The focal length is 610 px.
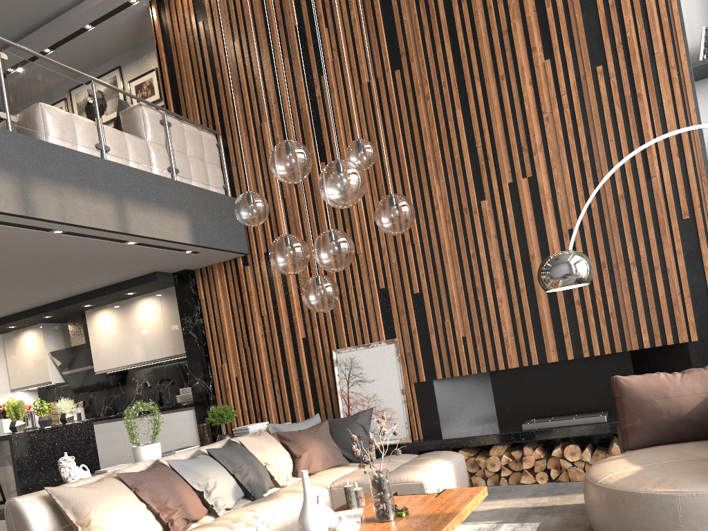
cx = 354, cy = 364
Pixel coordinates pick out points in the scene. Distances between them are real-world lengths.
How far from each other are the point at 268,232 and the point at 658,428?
4.21 m

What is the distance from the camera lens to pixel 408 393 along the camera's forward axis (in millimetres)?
5829

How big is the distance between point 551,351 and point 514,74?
2412mm

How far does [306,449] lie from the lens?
532cm

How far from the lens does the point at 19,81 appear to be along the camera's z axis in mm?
4416

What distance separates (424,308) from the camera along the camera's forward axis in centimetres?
573

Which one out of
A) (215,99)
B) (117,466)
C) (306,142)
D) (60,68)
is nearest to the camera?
(117,466)

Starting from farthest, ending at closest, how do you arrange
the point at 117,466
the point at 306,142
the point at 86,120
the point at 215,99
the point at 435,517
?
the point at 215,99 > the point at 306,142 > the point at 86,120 > the point at 117,466 > the point at 435,517

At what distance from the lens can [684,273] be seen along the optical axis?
4737 mm

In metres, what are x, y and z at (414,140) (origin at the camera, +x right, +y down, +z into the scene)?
(0.57, -2.09, 5.67)

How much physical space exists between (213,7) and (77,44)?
2.11 metres

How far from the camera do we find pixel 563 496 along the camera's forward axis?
463cm

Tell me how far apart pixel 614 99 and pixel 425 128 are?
1.60m

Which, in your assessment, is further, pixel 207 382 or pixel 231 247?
pixel 207 382

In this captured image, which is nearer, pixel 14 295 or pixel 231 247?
pixel 231 247

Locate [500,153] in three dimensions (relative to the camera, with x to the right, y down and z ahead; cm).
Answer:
(129, -185, 530)

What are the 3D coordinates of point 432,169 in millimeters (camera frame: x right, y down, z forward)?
(723, -1789, 5573)

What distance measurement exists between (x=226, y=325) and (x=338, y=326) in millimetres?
1408

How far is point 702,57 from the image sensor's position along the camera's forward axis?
4.80m

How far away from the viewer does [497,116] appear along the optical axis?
532cm

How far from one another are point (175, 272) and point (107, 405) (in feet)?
8.48

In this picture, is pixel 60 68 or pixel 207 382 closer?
pixel 207 382

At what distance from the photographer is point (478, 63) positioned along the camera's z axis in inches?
211
